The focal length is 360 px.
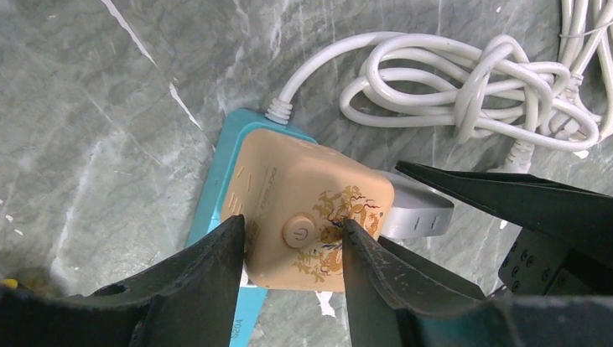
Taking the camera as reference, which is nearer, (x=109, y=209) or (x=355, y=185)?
(x=355, y=185)

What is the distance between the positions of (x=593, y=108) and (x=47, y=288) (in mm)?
433

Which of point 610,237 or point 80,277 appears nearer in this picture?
point 610,237

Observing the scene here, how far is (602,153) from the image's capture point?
1.110ft

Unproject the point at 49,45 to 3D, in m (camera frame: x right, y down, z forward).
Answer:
(-0.121, -0.060, 0.171)

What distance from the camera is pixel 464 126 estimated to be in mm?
223

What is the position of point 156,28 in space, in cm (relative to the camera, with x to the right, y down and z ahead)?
(-7.6, -7.3, 18.3)

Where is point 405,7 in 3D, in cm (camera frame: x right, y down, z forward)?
(6.1, -10.2, 22.4)

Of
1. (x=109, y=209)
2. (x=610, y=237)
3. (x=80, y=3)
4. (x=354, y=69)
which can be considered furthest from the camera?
(x=354, y=69)

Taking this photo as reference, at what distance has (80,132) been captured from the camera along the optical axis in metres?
0.187

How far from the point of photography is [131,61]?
0.603ft

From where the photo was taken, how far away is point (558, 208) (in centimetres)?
13.7

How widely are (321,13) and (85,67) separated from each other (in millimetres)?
127

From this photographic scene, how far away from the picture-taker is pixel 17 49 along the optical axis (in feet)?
0.547

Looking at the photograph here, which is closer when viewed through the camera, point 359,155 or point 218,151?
point 218,151

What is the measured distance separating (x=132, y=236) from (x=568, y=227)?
8.57 inches

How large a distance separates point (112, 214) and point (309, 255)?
0.420ft

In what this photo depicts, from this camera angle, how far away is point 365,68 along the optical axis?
21.4cm

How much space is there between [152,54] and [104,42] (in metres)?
0.022

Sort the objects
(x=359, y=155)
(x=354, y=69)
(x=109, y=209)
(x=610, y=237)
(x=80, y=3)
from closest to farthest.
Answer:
(x=610, y=237)
(x=80, y=3)
(x=109, y=209)
(x=354, y=69)
(x=359, y=155)

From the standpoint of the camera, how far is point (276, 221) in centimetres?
13.5

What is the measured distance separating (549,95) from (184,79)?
0.237 metres

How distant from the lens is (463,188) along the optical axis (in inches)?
6.68
